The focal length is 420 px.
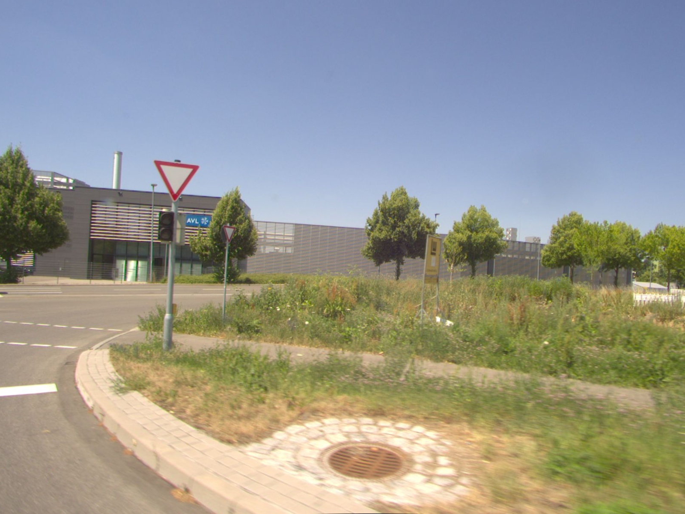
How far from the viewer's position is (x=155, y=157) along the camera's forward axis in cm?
822

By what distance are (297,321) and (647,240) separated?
59.5 meters

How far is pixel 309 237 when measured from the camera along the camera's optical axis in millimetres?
60750

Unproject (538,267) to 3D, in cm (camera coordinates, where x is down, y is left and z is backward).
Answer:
(144, -2849, -5941)

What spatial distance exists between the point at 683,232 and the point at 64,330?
64797 millimetres

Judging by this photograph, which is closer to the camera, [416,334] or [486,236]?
[416,334]

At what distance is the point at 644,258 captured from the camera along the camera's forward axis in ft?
185

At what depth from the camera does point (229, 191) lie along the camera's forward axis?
130ft

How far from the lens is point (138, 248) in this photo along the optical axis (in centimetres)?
6082

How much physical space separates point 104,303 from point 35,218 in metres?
16.6

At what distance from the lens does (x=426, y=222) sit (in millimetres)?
43848

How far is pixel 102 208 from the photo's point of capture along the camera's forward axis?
57.7m

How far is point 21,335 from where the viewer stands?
1110 cm

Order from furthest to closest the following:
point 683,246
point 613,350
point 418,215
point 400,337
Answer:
point 683,246 > point 418,215 > point 400,337 > point 613,350

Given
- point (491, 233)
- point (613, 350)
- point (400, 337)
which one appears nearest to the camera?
point (613, 350)

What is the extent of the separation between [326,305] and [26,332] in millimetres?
8246

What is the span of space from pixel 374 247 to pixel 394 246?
7.34 ft

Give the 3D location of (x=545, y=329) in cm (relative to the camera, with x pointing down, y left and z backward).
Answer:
(179, -519, -1041)

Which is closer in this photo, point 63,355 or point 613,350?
point 63,355

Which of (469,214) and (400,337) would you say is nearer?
(400,337)

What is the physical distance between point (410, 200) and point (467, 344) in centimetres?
3725

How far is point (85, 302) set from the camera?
21.7 m

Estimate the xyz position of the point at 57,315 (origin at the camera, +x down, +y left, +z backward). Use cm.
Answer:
(212, 1059, -1635)
